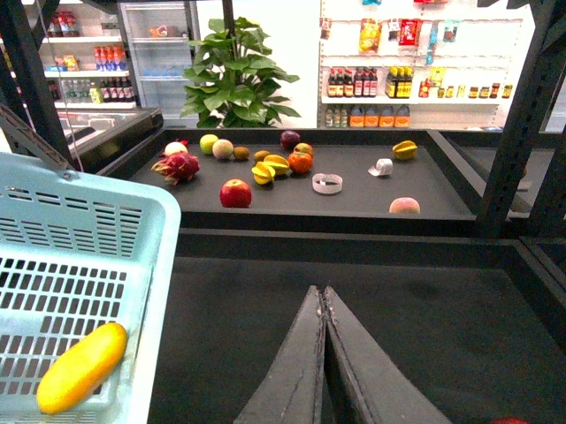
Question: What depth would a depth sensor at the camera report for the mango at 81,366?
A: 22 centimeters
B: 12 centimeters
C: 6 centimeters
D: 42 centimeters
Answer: D

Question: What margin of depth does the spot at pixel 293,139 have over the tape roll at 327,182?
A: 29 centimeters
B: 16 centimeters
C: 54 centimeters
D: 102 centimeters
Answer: A

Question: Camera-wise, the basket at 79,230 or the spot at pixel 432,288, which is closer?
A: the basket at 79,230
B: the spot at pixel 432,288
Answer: A

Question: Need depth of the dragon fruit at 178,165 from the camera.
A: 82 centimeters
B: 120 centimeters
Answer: B

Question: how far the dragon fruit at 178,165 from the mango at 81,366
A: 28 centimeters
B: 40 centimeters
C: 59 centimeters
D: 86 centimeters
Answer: D

